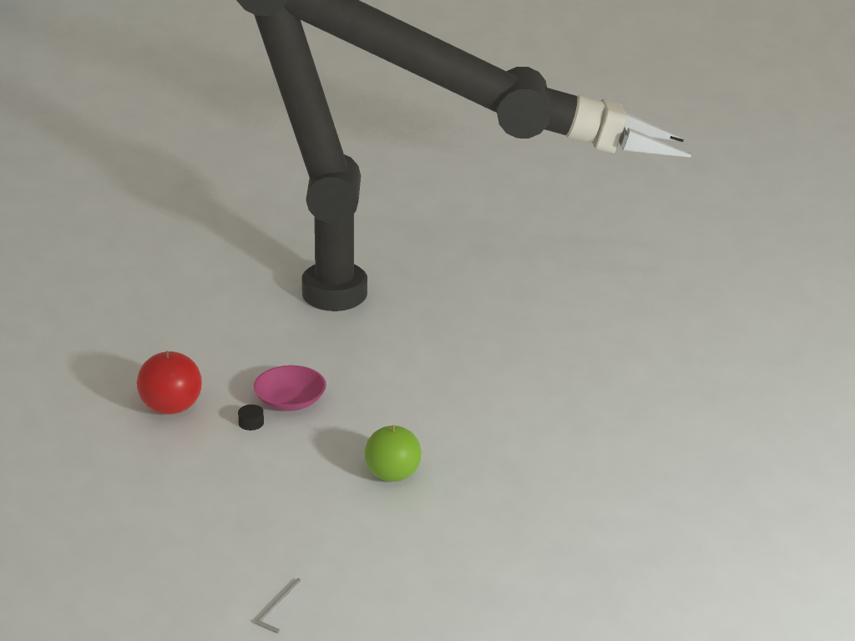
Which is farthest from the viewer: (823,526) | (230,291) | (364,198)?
(364,198)

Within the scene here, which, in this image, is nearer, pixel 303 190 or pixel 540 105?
pixel 540 105

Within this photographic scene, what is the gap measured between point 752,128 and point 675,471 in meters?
1.092

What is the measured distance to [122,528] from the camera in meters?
1.807

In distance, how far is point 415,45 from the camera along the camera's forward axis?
2049 mm

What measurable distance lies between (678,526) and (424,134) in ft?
3.753

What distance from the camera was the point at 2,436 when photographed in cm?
195.8

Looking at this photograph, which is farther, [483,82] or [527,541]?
[483,82]

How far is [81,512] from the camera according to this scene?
1830 mm

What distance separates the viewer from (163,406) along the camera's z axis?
1.971 m

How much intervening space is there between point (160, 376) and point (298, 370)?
0.198 meters

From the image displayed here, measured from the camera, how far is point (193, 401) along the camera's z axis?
6.532ft

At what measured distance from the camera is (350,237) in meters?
2.209

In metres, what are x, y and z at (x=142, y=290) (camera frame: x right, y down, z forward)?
(-0.424, -0.045, 2.278)

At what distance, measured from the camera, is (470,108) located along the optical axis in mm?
2878

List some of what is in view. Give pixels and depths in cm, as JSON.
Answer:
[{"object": "bowl", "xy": [290, 387], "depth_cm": 206.0}]

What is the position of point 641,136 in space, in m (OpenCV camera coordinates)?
(0.292, -0.251, 2.090)

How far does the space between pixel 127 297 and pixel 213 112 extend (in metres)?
0.675
